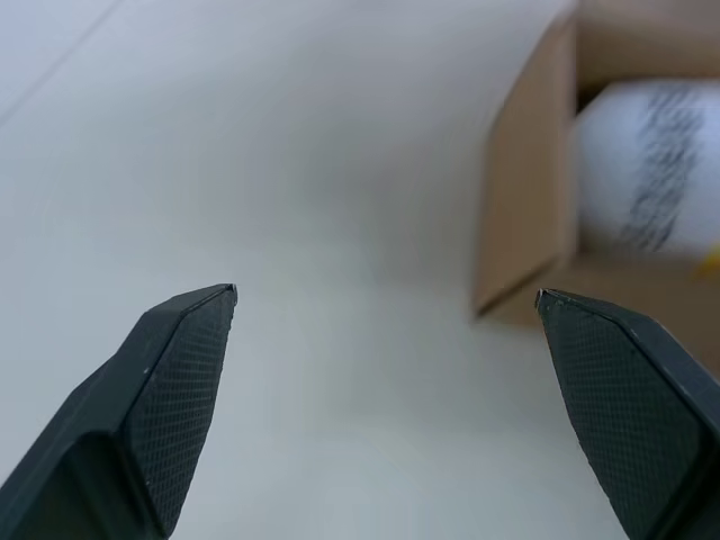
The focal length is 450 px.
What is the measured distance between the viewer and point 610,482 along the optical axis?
7.3cm

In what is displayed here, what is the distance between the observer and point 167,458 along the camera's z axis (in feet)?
0.216

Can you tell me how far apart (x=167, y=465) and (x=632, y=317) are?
0.079m

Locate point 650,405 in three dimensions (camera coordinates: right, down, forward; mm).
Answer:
(42, 20, 64)

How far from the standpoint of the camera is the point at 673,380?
6.1 centimetres

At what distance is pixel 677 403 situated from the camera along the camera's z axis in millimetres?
60

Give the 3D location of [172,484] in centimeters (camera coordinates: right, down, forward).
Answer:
(-2.9, 3.3, 6.8)

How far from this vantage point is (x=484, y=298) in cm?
14.9

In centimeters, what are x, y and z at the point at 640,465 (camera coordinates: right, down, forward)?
(4.2, 2.9, 6.5)

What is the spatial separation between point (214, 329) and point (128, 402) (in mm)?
31

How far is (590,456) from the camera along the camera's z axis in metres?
0.080

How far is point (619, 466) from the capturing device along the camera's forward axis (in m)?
0.070

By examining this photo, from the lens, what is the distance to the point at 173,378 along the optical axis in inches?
2.66

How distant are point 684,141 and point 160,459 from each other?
0.154 m

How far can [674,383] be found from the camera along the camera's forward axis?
61mm

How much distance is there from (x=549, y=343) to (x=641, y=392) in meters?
0.034
